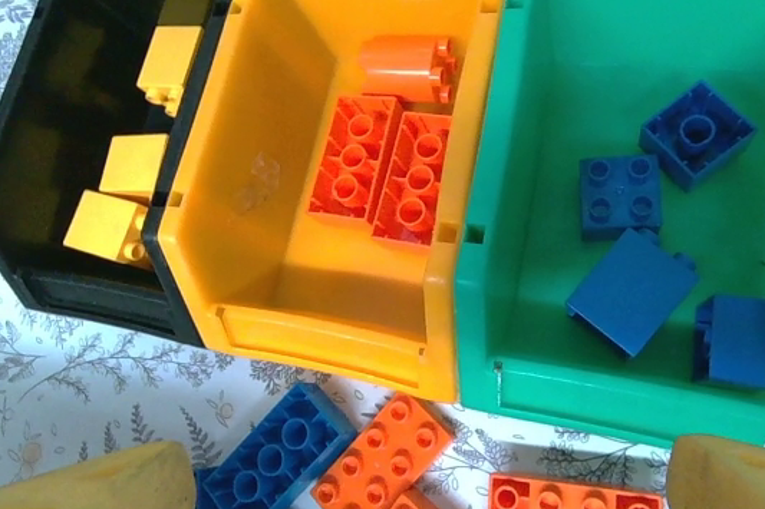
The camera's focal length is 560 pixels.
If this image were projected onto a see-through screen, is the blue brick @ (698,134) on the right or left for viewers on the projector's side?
right
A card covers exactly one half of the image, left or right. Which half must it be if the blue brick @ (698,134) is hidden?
right
